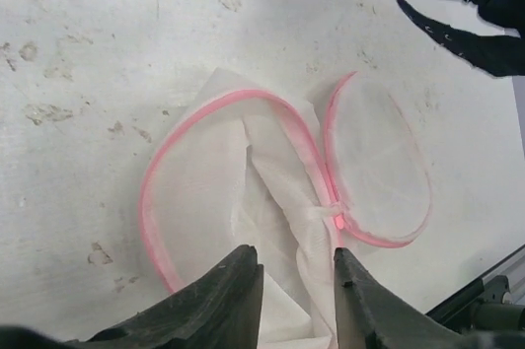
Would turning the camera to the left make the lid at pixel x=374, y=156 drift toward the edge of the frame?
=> Yes.
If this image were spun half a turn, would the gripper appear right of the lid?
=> Yes.
